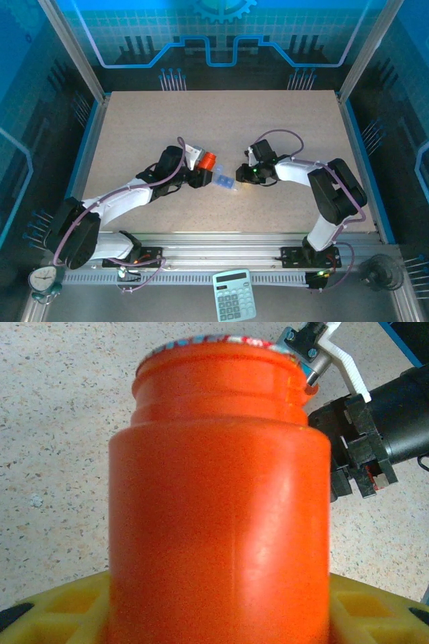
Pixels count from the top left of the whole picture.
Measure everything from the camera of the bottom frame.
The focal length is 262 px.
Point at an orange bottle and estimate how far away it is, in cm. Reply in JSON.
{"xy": [221, 523], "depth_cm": 4.8}
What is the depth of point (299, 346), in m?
0.178
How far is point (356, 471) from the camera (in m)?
0.171
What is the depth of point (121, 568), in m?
0.055
